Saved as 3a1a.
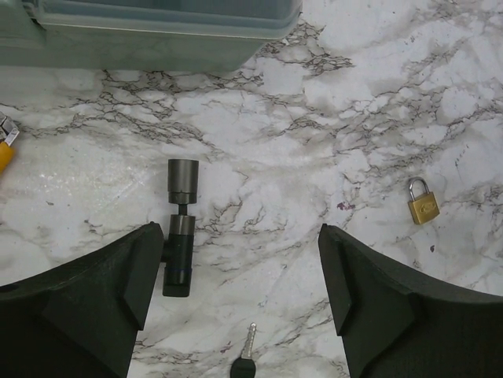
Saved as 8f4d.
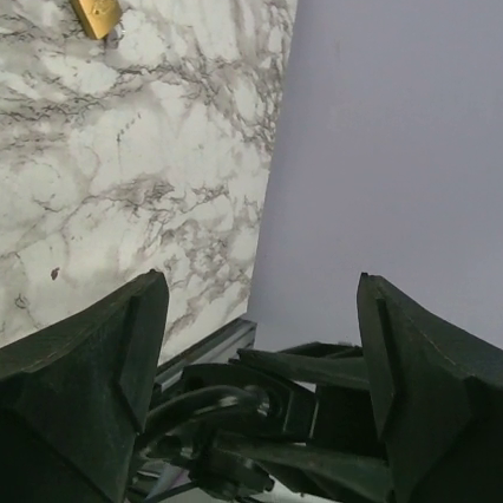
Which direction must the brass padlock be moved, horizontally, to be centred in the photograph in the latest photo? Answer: right
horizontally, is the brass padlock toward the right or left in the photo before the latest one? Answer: right
